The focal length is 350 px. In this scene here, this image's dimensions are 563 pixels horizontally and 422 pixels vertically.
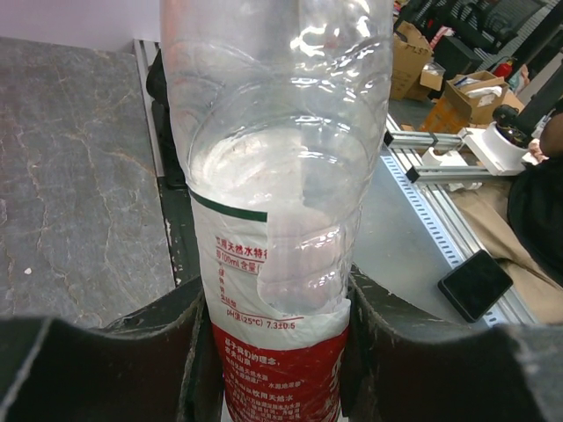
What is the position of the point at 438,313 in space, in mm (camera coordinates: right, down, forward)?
(237, 159, 536)

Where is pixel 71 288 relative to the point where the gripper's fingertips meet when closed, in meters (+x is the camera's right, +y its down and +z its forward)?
(-0.236, 0.065, 0.228)

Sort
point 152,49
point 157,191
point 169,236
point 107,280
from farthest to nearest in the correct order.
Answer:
1. point 152,49
2. point 157,191
3. point 169,236
4. point 107,280

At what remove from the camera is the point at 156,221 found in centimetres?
46.6

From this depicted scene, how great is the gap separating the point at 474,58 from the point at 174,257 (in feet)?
10.660

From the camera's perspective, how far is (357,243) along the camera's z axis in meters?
0.568

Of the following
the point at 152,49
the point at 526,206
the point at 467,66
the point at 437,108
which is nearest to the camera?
the point at 152,49

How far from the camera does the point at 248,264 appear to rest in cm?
7.5

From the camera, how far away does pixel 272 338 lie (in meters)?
0.083

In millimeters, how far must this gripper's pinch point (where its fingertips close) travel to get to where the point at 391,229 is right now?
507

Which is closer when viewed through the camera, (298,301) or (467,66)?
(298,301)

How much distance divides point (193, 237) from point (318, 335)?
408 mm

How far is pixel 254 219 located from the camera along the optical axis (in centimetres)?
7.1

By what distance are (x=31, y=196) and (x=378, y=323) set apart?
1.611 ft

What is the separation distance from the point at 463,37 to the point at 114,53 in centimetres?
367.0

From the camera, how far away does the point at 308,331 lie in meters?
0.084

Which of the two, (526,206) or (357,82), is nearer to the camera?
(357,82)

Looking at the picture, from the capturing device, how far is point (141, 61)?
2.201 ft

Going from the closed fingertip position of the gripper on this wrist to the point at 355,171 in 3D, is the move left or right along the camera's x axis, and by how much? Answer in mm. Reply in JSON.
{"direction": "right", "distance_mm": 18}

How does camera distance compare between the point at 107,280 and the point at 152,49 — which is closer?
the point at 107,280

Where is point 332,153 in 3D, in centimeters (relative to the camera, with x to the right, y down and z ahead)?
(1.0, -1.3, 7.4)

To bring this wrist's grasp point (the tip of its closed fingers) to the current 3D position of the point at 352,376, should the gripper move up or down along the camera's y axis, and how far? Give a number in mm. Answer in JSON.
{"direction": "down", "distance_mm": 28}

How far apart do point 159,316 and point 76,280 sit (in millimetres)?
373

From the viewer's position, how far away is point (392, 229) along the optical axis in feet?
2.035

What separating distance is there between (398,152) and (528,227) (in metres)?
0.348

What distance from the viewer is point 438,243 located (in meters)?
0.639

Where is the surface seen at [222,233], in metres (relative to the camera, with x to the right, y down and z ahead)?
(-0.014, 0.005, 0.074)
